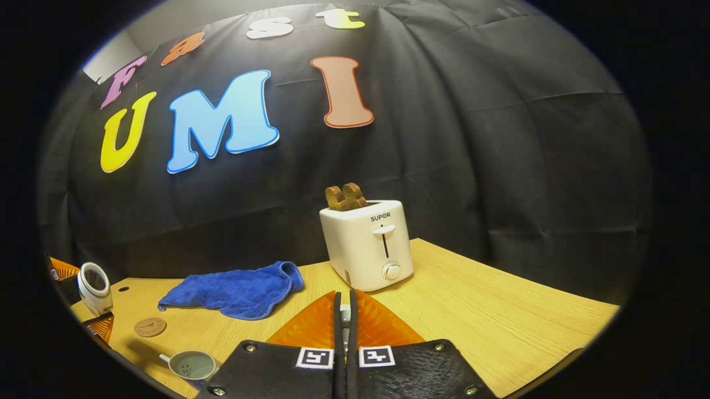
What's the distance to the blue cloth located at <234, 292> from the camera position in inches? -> 13 inches
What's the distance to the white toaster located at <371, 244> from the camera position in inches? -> 13 inches
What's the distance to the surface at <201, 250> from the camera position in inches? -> 18 inches
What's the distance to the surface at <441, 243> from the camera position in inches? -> 24 inches
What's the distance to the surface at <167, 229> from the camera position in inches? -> 17 inches
